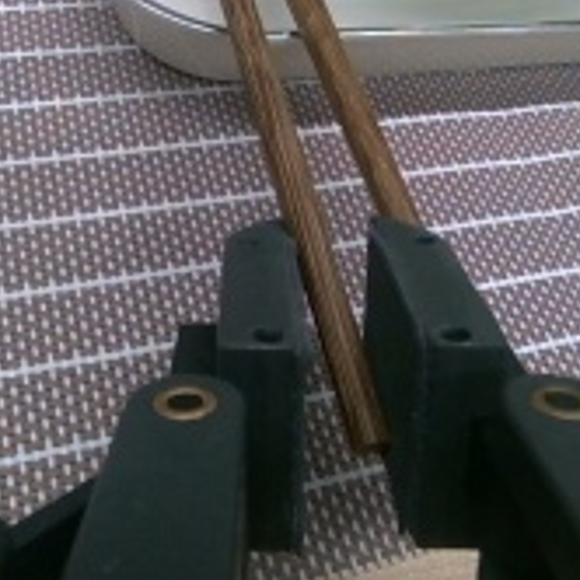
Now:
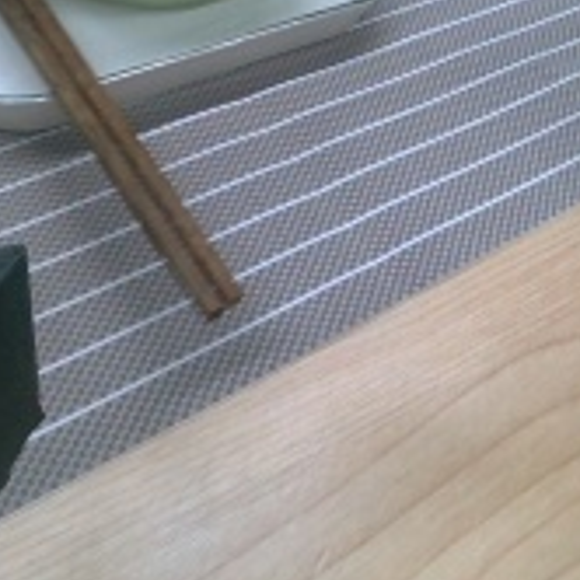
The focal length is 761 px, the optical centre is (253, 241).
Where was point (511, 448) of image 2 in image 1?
out of view
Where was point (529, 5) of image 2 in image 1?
out of view
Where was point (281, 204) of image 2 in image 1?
[529, 272]
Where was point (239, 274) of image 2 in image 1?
hidden
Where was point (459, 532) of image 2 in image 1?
out of view
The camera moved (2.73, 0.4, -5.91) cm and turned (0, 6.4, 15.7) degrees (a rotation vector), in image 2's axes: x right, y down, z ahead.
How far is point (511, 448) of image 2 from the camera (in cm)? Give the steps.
Match in image 1: out of view, so can't triangulate
Depth by eye ≈ 17.3 cm
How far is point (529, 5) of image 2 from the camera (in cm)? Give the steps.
Match in image 1: out of view, so can't triangulate
Depth by eye ≈ 26.9 cm
